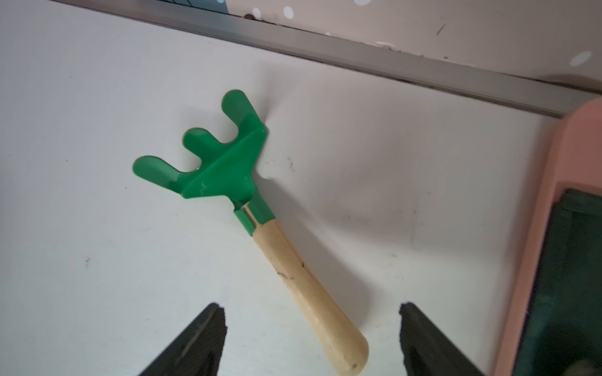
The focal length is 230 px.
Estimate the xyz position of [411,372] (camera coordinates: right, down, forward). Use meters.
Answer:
(0.041, 0.063, 0.084)

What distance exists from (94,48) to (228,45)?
0.353 feet

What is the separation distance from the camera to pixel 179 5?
0.190 metres

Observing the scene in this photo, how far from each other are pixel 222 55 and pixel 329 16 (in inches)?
3.54

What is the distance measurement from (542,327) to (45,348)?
1.005 ft

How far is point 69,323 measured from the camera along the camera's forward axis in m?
0.157

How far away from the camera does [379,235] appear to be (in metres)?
0.151

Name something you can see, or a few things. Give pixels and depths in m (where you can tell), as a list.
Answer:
- rake (228, 166): 0.149 m
- pink tray (583, 159)

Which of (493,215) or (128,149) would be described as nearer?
(493,215)

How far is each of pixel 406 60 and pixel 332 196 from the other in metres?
0.117

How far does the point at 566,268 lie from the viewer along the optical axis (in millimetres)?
132

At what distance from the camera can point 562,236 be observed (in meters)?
0.133

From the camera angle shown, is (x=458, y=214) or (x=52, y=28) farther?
(x=52, y=28)

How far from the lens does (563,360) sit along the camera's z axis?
125 mm

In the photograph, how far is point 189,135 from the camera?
0.144 metres

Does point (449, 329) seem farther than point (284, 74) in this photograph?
No

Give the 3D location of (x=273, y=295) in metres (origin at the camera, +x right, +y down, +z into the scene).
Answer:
(-0.018, 0.065, 0.151)

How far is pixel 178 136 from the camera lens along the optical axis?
17.0cm
